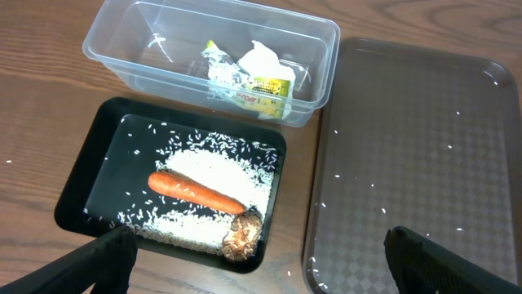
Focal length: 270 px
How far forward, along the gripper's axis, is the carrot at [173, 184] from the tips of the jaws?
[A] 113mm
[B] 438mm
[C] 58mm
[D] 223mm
[D] 223mm
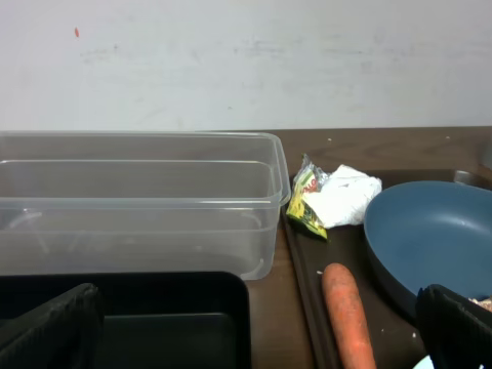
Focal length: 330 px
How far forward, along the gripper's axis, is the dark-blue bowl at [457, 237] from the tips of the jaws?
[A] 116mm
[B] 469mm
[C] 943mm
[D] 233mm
[D] 233mm
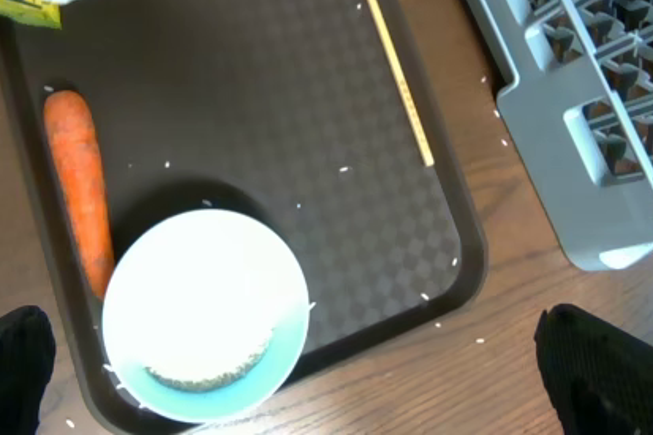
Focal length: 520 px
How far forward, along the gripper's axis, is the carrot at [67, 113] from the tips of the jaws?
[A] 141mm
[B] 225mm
[B] 225mm
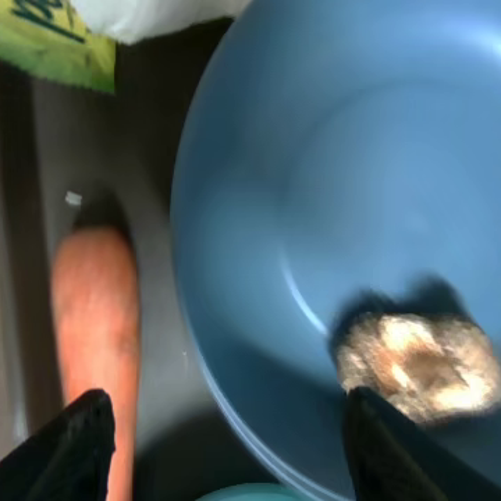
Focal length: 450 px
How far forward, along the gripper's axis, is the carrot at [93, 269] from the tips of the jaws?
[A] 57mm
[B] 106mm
[A] 57mm
